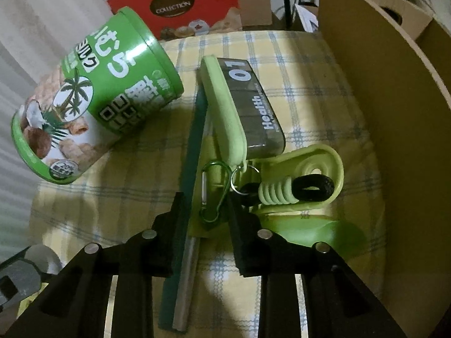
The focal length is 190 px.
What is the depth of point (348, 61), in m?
0.137
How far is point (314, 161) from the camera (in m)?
0.091
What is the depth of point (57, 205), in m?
0.172
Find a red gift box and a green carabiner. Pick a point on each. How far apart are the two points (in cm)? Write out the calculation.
Red gift box: pixel (193, 2), depth ≈ 37.2 cm
Green carabiner: pixel (222, 164), depth ≈ 13.3 cm
Offset across the image ≈ 37.1 cm
Depth offset = 37.2 - 13.3 = 23.9 cm
Distance = sqrt(offset across the image^2 + depth offset^2) = sqrt(37.1^2 + 23.9^2) = 44.1 cm
